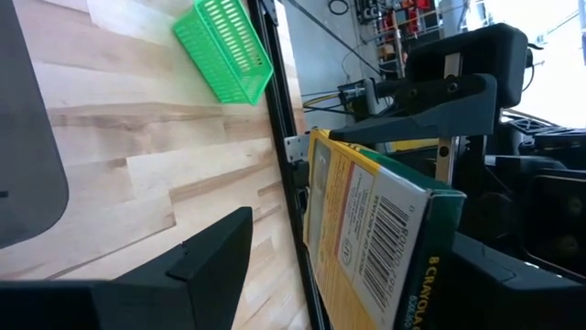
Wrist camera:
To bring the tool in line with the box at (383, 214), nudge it right.
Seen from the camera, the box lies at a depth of 3.3 inches.
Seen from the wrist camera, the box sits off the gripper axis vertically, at 0.5 inches up.
